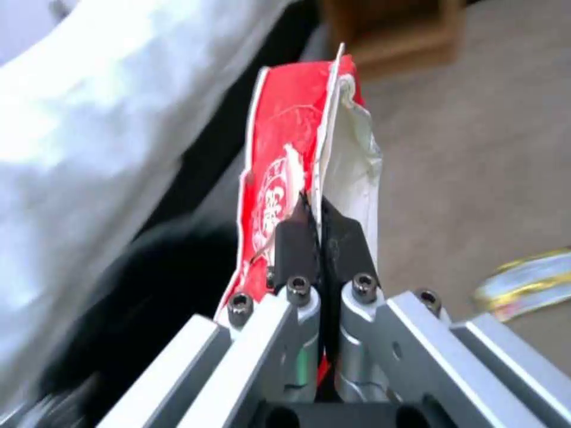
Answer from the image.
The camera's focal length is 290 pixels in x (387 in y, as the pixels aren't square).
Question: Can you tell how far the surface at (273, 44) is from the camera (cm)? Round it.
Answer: Depth: 86 cm.

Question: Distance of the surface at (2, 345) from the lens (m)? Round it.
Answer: 0.39 m from the camera.

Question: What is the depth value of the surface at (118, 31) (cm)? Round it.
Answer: I'd estimate 53 cm.

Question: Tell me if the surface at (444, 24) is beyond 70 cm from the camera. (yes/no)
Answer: Yes.

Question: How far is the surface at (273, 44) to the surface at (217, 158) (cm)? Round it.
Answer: I'd say 33 cm.

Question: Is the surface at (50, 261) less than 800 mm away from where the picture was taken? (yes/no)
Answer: Yes.

